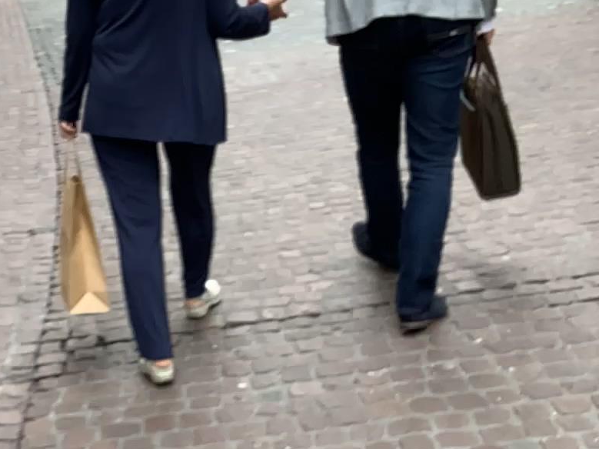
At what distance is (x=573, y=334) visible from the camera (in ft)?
11.9

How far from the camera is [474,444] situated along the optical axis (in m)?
3.02

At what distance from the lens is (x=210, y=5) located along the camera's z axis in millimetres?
3546

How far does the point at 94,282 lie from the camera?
4.38 metres

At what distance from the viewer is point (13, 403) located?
11.6 ft

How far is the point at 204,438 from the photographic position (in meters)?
3.22

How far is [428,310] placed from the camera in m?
3.77

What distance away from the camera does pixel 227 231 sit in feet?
16.3

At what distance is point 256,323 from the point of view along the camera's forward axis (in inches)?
157

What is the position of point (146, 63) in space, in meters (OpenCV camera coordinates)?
(-0.43, -0.46, 3.49)
